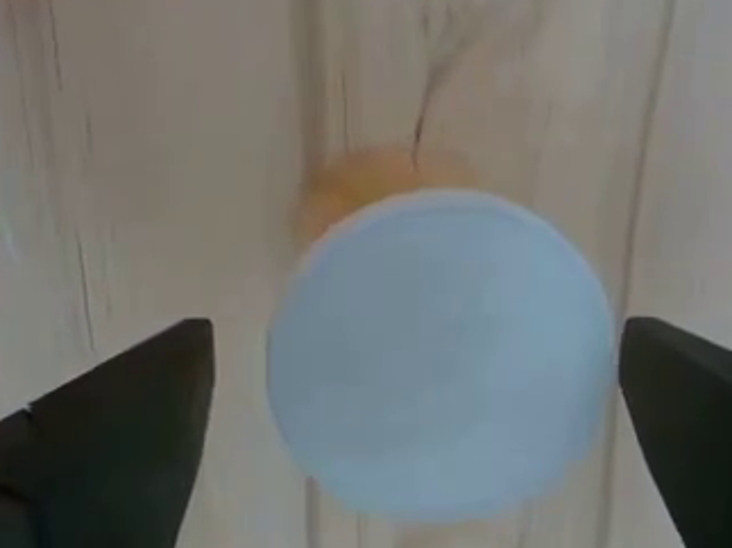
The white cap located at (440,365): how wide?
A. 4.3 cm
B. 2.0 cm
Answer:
A.
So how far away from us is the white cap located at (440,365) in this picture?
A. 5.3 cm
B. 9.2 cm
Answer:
B.
